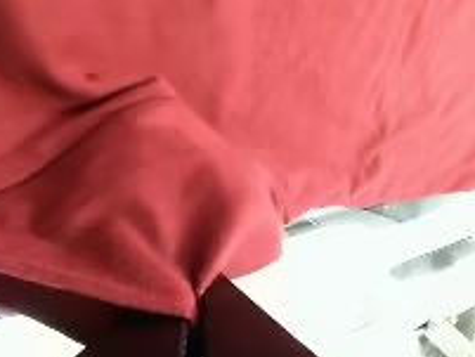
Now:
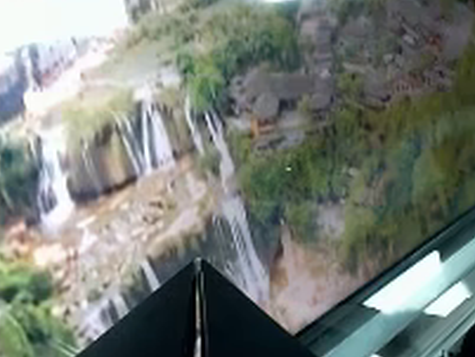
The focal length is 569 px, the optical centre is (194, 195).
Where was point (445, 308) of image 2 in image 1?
out of view
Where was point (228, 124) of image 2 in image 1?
out of view
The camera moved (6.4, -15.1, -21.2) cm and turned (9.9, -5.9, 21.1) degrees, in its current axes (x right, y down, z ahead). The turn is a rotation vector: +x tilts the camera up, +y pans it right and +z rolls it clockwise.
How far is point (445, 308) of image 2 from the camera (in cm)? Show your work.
Match in image 1: out of view, so can't triangulate
Depth ≈ 76.7 cm
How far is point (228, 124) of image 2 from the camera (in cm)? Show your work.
Match in image 1: out of view, so can't triangulate
Depth ≈ 52.8 cm
